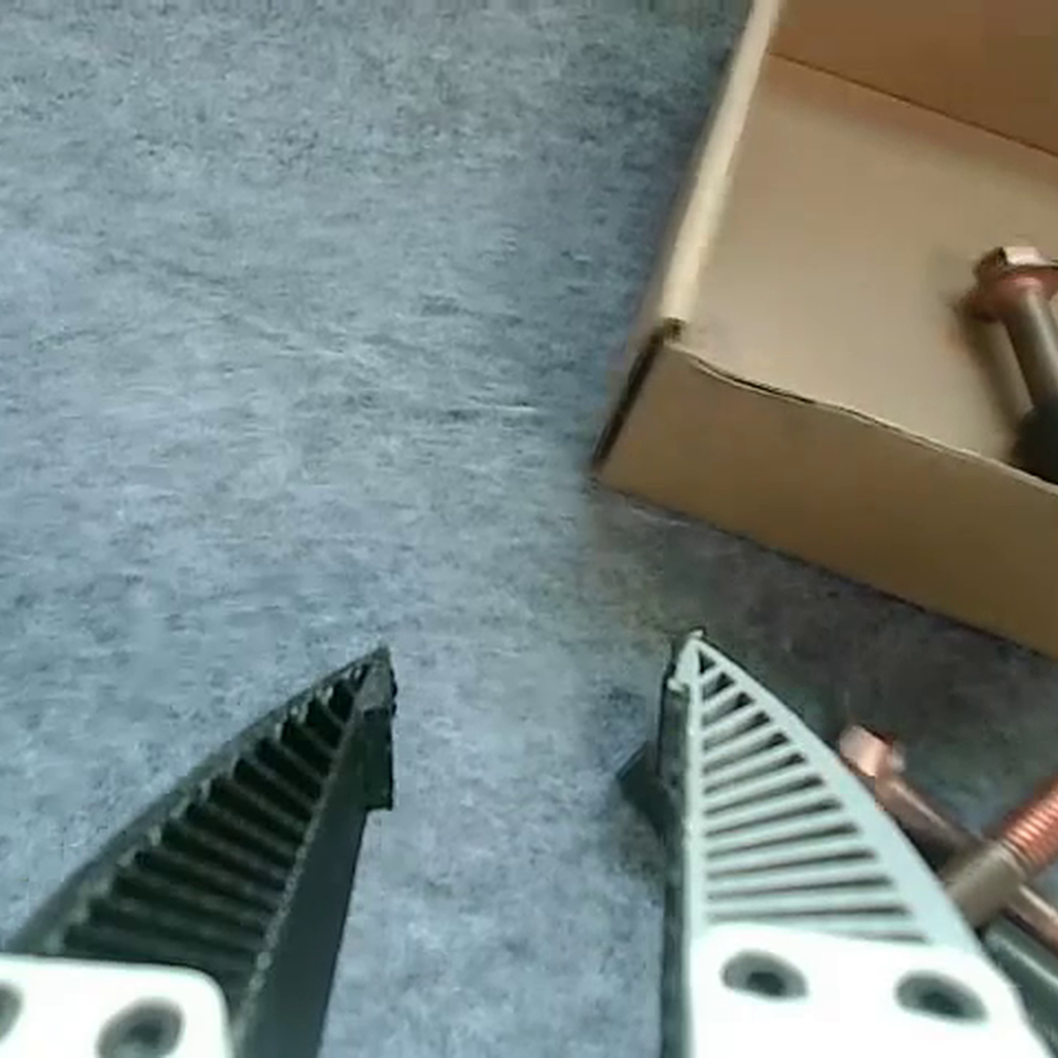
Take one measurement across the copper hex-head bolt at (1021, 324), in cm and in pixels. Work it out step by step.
Actual span ≈ 3.3 cm
Opposite edges: (1014, 245), (1028, 388)
Apparent span = sqrt((1028 - 1014)^2 + (388 - 245)^2) = 144 px
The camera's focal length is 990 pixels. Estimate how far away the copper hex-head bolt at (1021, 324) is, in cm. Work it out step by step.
Depth = focal length * actual span / apparent span = 990 * 3.3 / 144 = 22.7 cm
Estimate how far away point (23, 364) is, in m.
0.20
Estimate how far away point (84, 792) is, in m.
0.17
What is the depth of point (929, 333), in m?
0.23
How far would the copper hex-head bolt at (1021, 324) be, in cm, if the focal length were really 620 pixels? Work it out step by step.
Depth = focal length * actual span / apparent span = 620 * 3.3 / 144 = 14.2 cm
